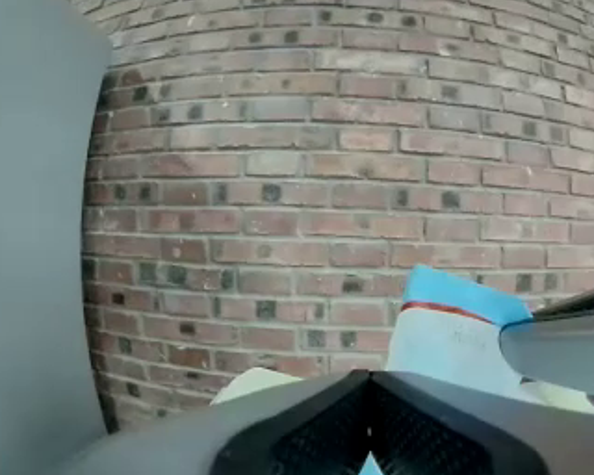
Question: Estimate the distance from the camera to the spot at pixel (539, 147). Answer in millimetres. Tell me briefly.
Answer: 448 mm or so.

Question: Could you estimate how far the spot at pixel (437, 329) is from the camera? Answer in millimetres. Answer in a sentence.
Answer: I'd say 137 mm.

Question: At what distance from the camera does the spot at pixel (129, 359) appear? Answer in millimetres. Tell me briefly.
Answer: Looks like 612 mm.

